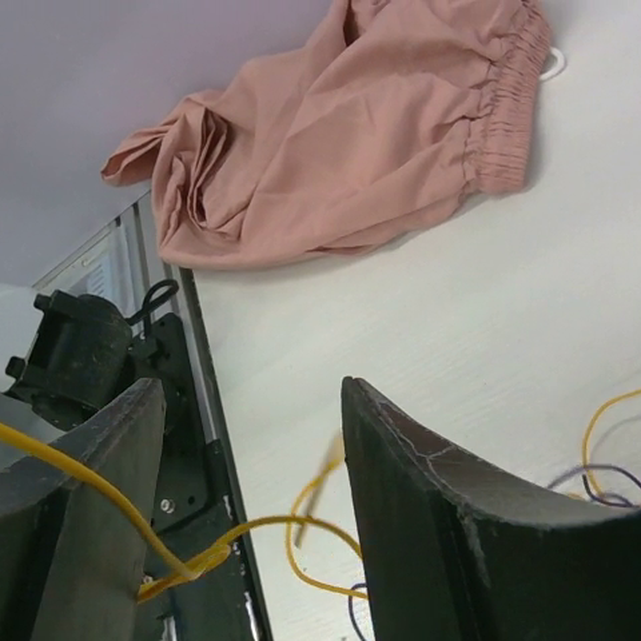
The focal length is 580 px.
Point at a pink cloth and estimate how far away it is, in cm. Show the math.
Position in the image: (303, 163)
Endpoints: (153, 207), (547, 46)
Apparent span = √((547 - 153)² + (207 - 46)²) = 426 px
True span ≈ 37.5 cm
Distance = focal length · true span / apparent span = 580 · 37.5 / 426 = 51.1 cm
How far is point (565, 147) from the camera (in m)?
0.391
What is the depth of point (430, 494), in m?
0.076
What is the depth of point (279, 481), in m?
0.401
